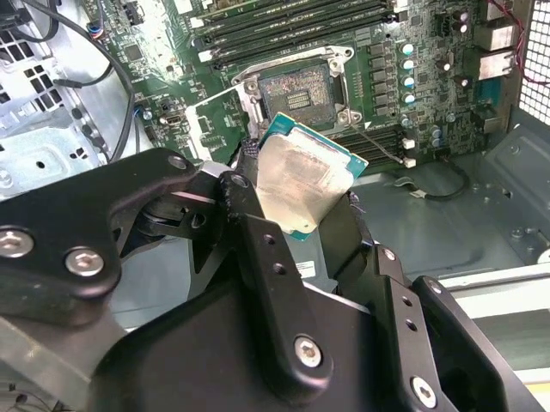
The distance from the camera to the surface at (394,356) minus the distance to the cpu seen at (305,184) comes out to -6.5 centimeters.
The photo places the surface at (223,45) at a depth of 26.8 centimeters.
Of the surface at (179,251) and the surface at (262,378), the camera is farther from the surface at (179,251).
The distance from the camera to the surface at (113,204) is 7.7 centimeters.
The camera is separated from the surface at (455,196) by 28.4 centimeters.
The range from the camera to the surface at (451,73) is 28.0 centimeters.
